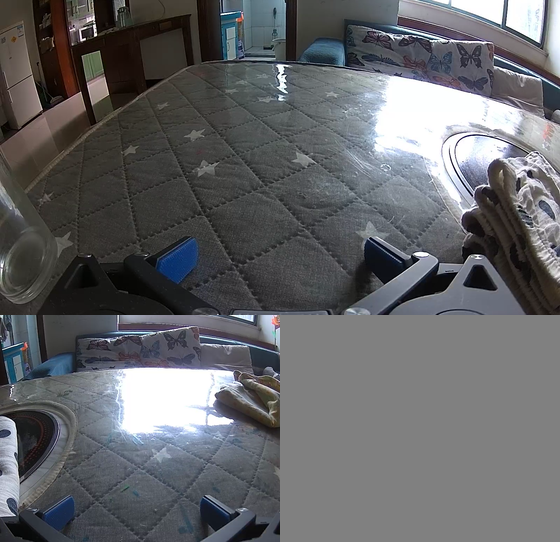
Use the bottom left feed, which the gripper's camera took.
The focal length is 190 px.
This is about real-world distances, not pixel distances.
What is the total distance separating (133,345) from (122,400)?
58.38 inches

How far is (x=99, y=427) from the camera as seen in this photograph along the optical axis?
261 millimetres

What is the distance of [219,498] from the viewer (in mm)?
156

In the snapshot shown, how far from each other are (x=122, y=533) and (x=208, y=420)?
214mm

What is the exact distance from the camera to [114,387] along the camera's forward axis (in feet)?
1.317

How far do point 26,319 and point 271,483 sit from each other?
15.048 ft

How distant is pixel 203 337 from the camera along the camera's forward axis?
1.780 meters

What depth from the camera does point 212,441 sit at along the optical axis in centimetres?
23.4

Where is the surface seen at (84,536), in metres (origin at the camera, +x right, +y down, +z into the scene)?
(-0.042, 0.080, 0.124)

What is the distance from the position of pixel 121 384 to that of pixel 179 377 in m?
0.153

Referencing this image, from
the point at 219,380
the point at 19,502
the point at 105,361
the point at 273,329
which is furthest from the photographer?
the point at 273,329

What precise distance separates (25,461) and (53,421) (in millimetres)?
95

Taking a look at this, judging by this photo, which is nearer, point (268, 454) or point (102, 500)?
point (102, 500)

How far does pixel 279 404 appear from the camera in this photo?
284 millimetres

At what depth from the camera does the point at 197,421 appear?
278 millimetres

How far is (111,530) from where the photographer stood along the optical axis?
13.0 cm

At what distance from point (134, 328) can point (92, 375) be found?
175.9 cm

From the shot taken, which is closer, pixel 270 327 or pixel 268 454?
pixel 268 454

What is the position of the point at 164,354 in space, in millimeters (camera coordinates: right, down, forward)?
(223, -687, 1683)

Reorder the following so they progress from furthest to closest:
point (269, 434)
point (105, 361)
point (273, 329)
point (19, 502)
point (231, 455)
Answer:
point (273, 329), point (105, 361), point (269, 434), point (231, 455), point (19, 502)

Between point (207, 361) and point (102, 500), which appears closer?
point (102, 500)

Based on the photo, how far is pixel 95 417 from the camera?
285 millimetres

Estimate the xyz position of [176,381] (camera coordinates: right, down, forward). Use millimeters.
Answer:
(84, -110, 437)
